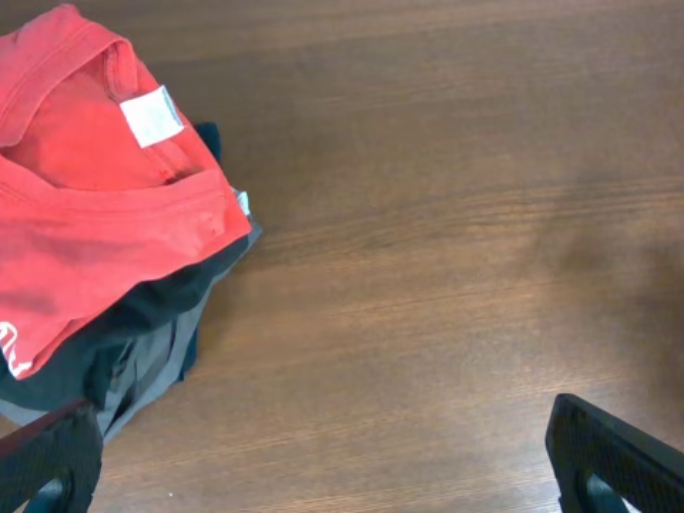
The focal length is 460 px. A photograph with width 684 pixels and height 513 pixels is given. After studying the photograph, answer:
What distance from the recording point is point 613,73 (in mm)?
568

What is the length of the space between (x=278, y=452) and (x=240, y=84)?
40.2cm

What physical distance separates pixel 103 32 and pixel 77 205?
0.468ft

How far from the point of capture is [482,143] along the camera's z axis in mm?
529

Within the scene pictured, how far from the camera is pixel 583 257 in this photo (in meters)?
0.492

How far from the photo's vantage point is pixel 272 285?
465 mm

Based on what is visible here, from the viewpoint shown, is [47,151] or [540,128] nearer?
[47,151]

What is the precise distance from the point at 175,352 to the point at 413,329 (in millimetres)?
224

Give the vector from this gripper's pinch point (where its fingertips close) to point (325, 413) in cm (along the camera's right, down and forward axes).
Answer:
(-1.2, 11.3, 33.6)

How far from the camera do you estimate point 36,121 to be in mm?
303

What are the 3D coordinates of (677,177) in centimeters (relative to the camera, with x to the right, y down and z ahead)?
(37.7, -8.9, 52.7)

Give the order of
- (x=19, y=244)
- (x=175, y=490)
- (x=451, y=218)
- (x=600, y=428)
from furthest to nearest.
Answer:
(x=451, y=218) → (x=175, y=490) → (x=19, y=244) → (x=600, y=428)

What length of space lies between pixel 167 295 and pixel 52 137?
0.134m

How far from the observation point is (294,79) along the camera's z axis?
0.543 meters

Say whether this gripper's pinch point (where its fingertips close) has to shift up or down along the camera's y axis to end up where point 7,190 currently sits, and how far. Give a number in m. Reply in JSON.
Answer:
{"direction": "up", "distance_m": 0.076}

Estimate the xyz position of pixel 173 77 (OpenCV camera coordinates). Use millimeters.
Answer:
(-199, -210, 536)

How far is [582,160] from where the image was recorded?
0.528 metres

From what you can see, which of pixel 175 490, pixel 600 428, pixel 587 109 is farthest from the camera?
pixel 587 109

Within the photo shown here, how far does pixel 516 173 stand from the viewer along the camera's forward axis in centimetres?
51.9

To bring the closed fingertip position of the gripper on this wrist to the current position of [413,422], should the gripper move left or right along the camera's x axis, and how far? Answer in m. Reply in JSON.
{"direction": "right", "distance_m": 0.071}

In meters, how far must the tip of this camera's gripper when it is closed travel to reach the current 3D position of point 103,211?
0.269

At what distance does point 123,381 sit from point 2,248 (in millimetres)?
142

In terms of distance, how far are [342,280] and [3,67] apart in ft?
1.062

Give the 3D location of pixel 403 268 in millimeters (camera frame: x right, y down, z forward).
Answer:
(63, 12, 478)

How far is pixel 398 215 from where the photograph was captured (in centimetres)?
49.6

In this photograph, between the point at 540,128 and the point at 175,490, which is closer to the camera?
the point at 175,490

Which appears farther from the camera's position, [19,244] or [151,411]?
[151,411]
